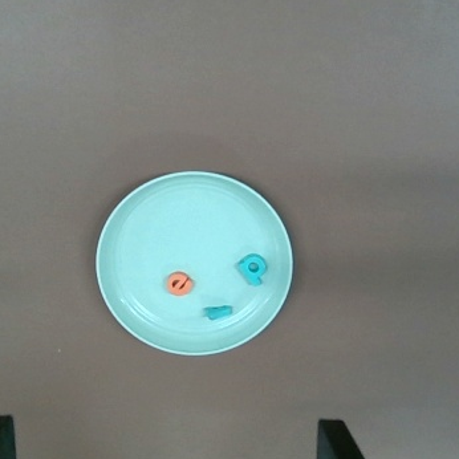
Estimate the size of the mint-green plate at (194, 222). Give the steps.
Actual size ≈ 19.8 cm
Edges: (97, 263), (292, 263)
Apparent size = 292 − 97 = 195 px
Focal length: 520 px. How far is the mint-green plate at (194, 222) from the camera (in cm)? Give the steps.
Depth = focal length × actual size / apparent size = 520 × 19.8 / 195 = 52.8 cm
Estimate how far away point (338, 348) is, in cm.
57.6
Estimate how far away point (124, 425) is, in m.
0.61
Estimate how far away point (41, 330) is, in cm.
56.9
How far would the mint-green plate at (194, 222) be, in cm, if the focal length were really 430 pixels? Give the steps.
Depth = focal length × actual size / apparent size = 430 × 19.8 / 195 = 43.7 cm
